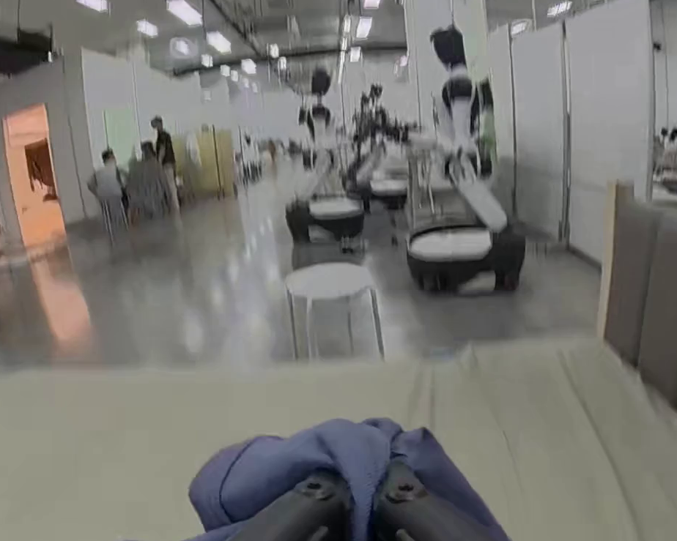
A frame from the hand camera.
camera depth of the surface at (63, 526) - 49cm
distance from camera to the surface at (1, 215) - 611cm
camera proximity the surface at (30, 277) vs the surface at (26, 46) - the surface at (30, 277)
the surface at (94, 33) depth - 626cm
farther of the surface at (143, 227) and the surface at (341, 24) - the surface at (341, 24)
